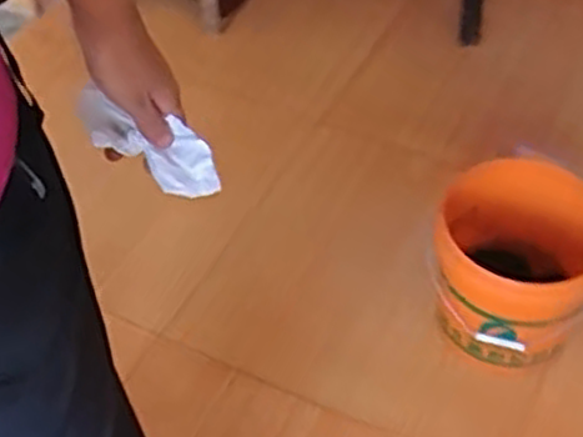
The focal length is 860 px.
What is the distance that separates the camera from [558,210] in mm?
1315

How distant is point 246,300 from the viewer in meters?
1.57

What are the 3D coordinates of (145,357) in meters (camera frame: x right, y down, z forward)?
(-0.237, 0.226, 1.417)

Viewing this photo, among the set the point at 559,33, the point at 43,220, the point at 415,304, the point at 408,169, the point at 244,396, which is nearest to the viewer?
the point at 43,220

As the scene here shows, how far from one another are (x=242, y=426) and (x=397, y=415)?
253 millimetres

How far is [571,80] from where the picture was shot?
71.94 inches

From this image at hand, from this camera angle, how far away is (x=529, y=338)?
126.1cm

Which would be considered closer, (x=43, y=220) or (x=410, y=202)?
(x=43, y=220)

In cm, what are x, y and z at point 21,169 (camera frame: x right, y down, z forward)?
(-18.6, -3.4, 60.0)

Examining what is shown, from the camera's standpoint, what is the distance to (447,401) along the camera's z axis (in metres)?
1.40

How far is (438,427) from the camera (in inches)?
53.97

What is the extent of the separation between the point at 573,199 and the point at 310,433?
0.54 m

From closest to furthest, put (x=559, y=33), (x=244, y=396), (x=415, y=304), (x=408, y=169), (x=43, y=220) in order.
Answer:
1. (x=43, y=220)
2. (x=244, y=396)
3. (x=415, y=304)
4. (x=408, y=169)
5. (x=559, y=33)

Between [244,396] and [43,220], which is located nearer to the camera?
[43,220]

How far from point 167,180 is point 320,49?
1273 millimetres

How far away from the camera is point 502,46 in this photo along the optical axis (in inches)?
76.33

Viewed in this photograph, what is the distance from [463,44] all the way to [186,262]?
802 millimetres

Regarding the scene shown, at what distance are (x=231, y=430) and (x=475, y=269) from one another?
1.487 ft

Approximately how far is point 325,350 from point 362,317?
94 millimetres

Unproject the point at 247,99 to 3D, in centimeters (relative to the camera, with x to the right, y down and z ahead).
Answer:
(-9.3, -25.6, 183.2)

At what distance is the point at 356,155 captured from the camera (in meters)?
1.72

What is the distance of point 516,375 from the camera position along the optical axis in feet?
4.66

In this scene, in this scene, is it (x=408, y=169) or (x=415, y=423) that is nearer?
(x=415, y=423)
